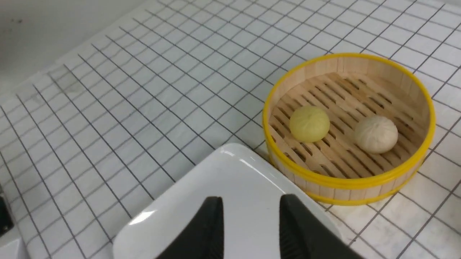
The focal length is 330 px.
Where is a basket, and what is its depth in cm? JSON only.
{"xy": [356, 85], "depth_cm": 51.6}
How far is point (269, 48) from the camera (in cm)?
65.0
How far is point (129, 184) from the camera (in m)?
0.526
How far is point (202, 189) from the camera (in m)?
0.486
